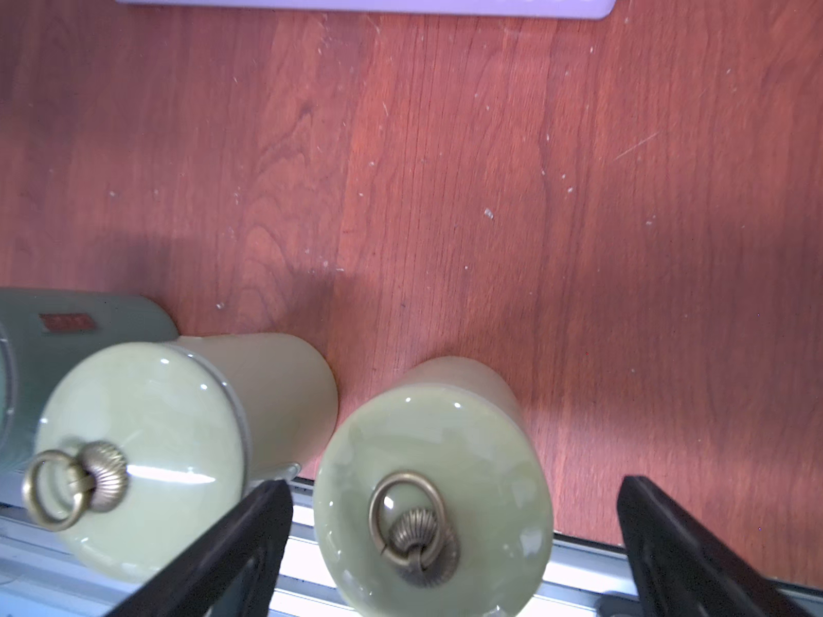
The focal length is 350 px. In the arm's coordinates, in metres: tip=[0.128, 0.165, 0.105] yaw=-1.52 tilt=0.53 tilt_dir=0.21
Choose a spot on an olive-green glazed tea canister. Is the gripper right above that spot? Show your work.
Olive-green glazed tea canister: pixel (433, 443)
Spot straight below the gripper: (462, 494)
Error right in the image ≈ -0.009 m
Error up in the image ≈ 0.013 m
Image right, in the arm's axes = (cos(yaw), sin(yaw)) = (cos(-1.52), sin(-1.52)) = (0.051, -0.999)
Image up, in the arm's axes = (-sin(yaw), cos(yaw)) = (0.999, 0.051)
Move = error right × image right + error up × image up = -0.009 × (0.051, -0.999) + 0.013 × (0.999, 0.051) = (0.013, 0.010) m
Goal = tip + move = (0.128, 0.165) + (0.013, 0.010) = (0.141, 0.175) m
Distance to move = √(0.013² + 0.010²) = 0.016 m
Lined up (within 0.02 m)? 0.016 < 0.02, so yes
